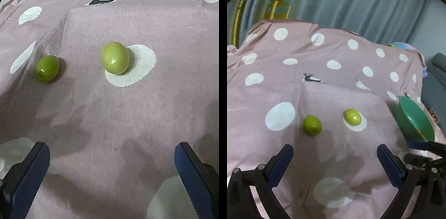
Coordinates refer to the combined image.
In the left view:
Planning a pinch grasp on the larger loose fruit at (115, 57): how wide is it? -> approx. 38 mm
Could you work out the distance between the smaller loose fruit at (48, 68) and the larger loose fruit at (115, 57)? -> approx. 103 mm
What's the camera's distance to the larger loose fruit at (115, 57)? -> approx. 225 mm
